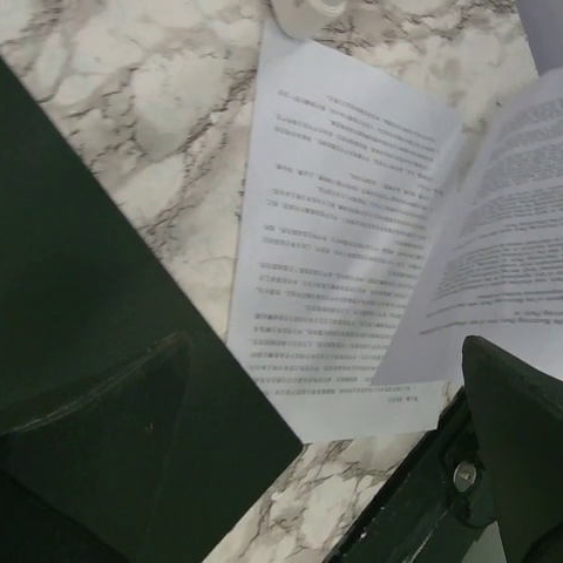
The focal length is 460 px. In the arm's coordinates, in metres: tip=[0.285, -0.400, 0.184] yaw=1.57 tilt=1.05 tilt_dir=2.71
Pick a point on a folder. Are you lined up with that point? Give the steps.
Folder: at (61, 236)
Going straight down, the gripper lands at: (176, 324)
Error right in the picture: about -0.062 m
Error up in the picture: about 0.050 m
Picture right, in the arm's axes = (cos(yaw), sin(yaw)) = (cos(1.57), sin(1.57)) = (0.001, 1.000)
Picture up, in the arm's axes = (-sin(yaw), cos(yaw)) = (-1.000, 0.001)
Move = error right * picture right + error up * picture up = -0.062 * (0.001, 1.000) + 0.050 * (-1.000, 0.001) = (-0.050, -0.062) m
Target = tip + move = (0.285, -0.400) + (-0.050, -0.062) = (0.235, -0.462) m
Length of the move = sqrt((-0.050)^2 + (-0.062)^2) = 0.080 m
Lined up (within 0.02 m)? 0.080 >= 0.02, so no
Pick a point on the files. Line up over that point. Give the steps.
Files: at (343, 236)
Going straight down, the gripper lands at: (176, 324)
Error right in the picture: about 0.125 m
Error up in the picture: about 0.065 m
Picture right, in the arm's axes = (cos(yaw), sin(yaw)) = (cos(1.57), sin(1.57)) = (0.001, 1.000)
Picture up, in the arm's axes = (-sin(yaw), cos(yaw)) = (-1.000, 0.001)
Move = error right * picture right + error up * picture up = 0.125 * (0.001, 1.000) + 0.065 * (-1.000, 0.001) = (-0.065, 0.125) m
Target = tip + move = (0.285, -0.400) + (-0.065, 0.125) = (0.220, -0.275) m
Length of the move = sqrt((-0.065)^2 + 0.125^2) = 0.141 m
Lined up before the move (within 0.02 m)? 0.141 >= 0.02, so no
